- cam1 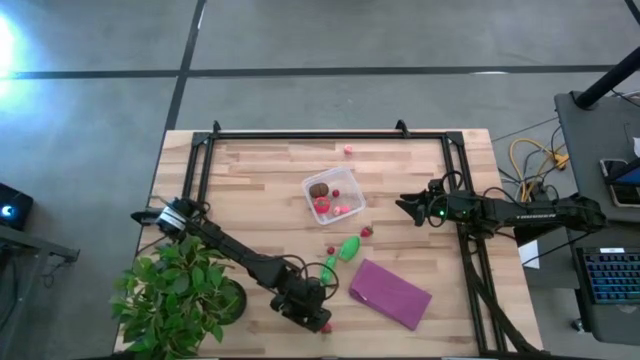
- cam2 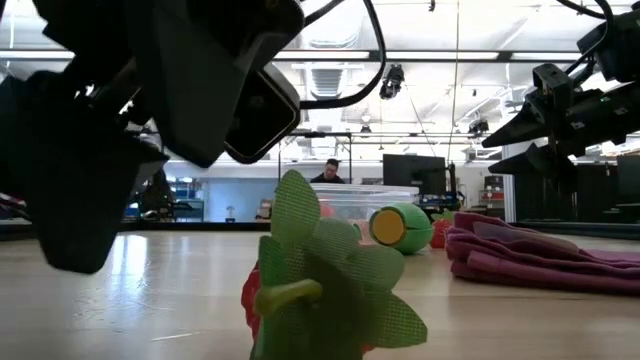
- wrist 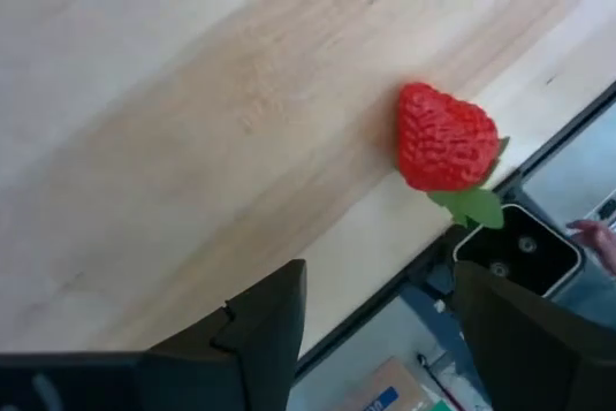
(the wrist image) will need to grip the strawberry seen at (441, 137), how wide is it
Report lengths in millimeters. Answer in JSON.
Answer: {"value_mm": 32}
